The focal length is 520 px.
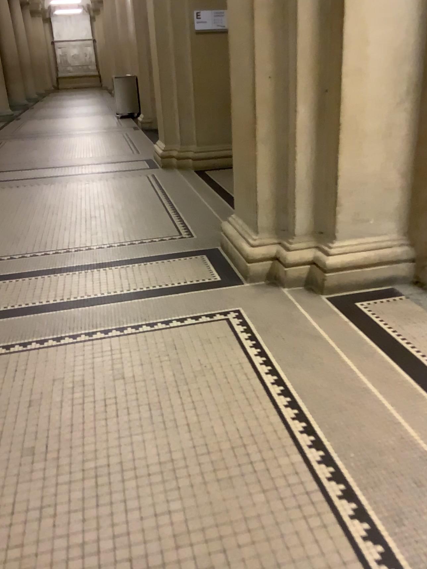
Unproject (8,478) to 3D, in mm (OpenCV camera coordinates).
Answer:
(-697, 661, 1815)

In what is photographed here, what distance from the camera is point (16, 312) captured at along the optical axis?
10.0 ft

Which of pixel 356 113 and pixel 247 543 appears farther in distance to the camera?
pixel 356 113

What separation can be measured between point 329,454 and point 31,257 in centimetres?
283

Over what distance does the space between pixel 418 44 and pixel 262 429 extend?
6.82 feet

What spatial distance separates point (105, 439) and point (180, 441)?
28 cm

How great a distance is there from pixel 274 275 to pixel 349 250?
18.5 inches

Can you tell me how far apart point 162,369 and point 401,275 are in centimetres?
155

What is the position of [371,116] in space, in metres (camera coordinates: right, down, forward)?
(0.84, -0.89, 2.74)

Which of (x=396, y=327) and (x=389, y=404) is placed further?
(x=396, y=327)

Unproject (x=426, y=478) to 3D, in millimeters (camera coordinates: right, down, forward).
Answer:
(680, 622, 1698)

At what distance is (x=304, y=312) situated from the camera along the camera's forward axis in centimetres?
284

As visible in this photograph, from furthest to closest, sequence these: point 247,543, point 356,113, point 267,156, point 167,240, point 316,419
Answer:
point 167,240 > point 267,156 > point 356,113 > point 316,419 > point 247,543

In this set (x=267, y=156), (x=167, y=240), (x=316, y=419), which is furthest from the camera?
(x=167, y=240)

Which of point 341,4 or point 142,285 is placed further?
point 142,285

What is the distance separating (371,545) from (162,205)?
377cm

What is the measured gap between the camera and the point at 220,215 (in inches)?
178

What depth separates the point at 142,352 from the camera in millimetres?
2540

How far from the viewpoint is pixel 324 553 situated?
1.47 m

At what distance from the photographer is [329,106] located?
108 inches

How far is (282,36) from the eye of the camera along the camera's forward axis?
2753 millimetres

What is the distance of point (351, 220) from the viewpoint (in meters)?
2.96

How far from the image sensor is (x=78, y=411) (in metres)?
2.13
